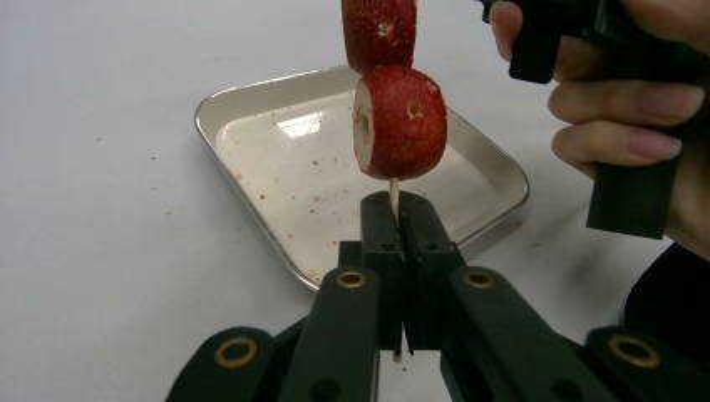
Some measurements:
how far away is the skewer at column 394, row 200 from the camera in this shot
Estimated at 0.098 m.

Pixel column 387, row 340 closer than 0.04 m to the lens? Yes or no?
No.

